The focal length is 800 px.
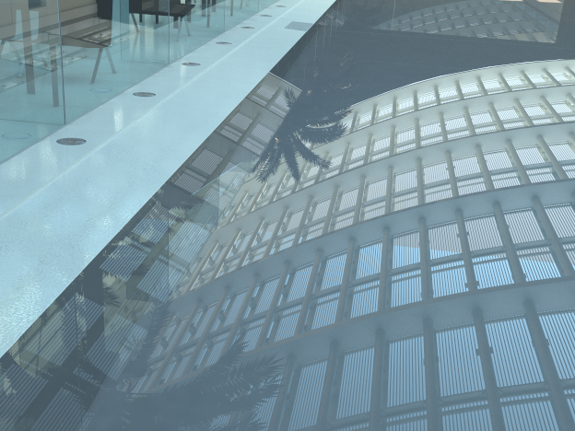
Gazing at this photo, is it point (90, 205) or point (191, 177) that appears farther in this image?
point (191, 177)

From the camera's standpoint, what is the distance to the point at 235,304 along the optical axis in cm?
337

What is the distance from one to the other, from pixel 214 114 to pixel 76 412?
441 cm

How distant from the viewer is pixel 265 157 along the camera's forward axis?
5.60 m

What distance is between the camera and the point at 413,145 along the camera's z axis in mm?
6192

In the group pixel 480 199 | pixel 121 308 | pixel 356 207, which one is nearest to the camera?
pixel 121 308

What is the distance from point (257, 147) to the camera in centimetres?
582

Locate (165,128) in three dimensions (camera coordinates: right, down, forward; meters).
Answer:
(-0.91, -0.64, 6.11)

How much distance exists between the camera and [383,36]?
12297 millimetres

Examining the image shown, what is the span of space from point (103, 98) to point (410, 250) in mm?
3482

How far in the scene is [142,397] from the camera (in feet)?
8.66

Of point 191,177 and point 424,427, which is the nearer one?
point 424,427

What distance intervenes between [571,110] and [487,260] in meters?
4.31

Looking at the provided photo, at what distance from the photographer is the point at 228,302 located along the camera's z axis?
11.1 feet

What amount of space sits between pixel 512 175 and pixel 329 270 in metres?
2.28

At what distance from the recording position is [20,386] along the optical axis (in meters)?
2.65

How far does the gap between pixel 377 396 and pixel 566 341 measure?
969 millimetres

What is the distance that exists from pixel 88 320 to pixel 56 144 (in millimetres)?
2539

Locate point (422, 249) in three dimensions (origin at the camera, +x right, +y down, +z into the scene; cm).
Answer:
(69, 18, 413)

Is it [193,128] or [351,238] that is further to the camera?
[193,128]

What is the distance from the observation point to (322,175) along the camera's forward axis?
5.27 m

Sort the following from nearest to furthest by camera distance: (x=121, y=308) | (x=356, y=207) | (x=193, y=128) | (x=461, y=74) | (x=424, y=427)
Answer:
(x=424, y=427) → (x=121, y=308) → (x=356, y=207) → (x=193, y=128) → (x=461, y=74)

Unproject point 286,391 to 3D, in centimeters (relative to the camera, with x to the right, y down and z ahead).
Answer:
(0, 61, 274)
